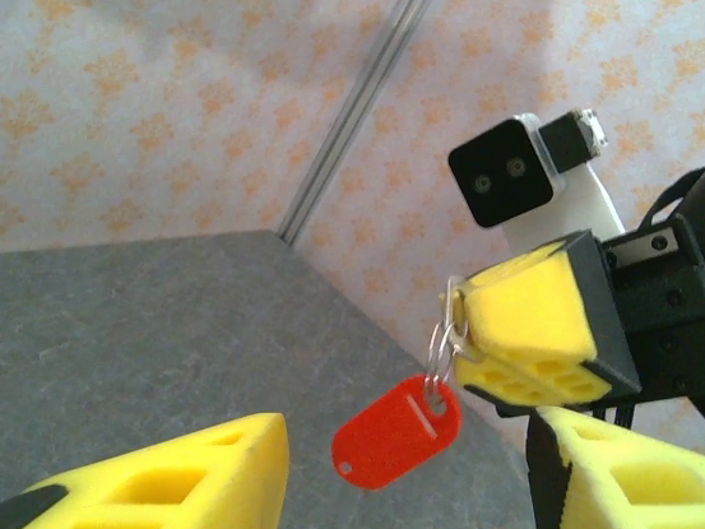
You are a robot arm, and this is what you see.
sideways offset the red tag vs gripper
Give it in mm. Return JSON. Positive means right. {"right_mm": -3}
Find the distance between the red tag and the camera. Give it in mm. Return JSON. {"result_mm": 138}
